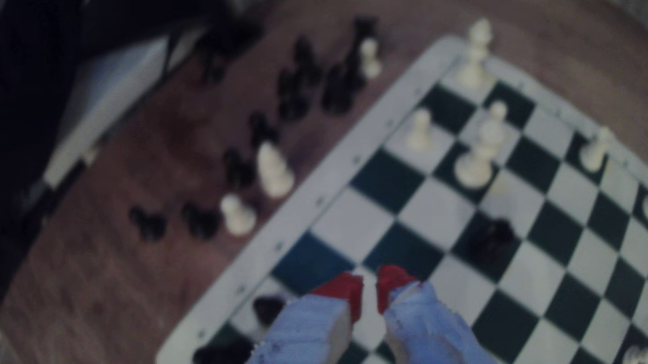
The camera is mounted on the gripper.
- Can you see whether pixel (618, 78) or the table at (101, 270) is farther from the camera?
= pixel (618, 78)
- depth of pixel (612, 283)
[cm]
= 22.0
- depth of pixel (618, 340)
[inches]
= 7.9
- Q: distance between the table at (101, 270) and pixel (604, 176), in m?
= 0.374
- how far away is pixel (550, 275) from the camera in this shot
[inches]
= 9.0
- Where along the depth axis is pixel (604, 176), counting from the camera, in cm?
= 25.9
